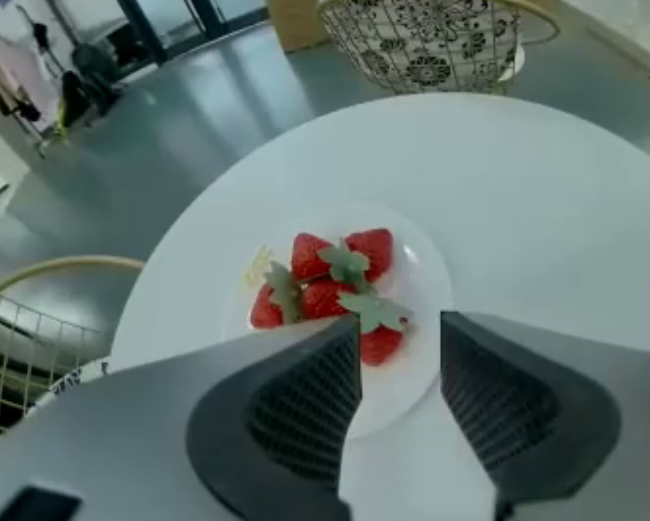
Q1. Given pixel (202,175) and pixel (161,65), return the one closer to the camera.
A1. That's pixel (202,175).

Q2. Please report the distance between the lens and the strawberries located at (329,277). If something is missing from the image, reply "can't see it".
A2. Roughly 0.187 meters.

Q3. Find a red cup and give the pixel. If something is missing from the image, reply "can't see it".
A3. can't see it

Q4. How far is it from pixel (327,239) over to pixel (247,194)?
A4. It comes to 0.111 meters.

